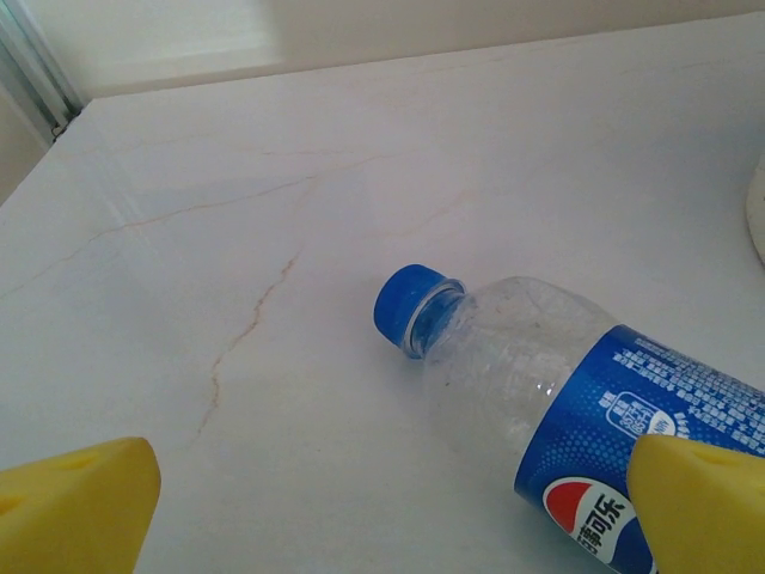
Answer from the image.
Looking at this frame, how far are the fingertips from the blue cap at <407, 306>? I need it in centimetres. 6.7 cm away.
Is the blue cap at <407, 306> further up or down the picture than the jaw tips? The blue cap at <407, 306> is further up in the picture.
